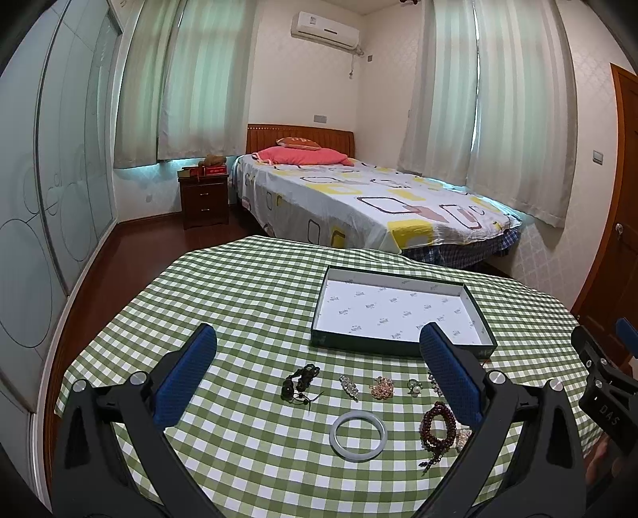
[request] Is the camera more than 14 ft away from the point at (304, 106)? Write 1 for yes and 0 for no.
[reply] 0
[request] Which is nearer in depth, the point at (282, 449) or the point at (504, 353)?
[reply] the point at (282, 449)
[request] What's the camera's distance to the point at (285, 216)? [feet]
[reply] The depth is 4.3 ft.
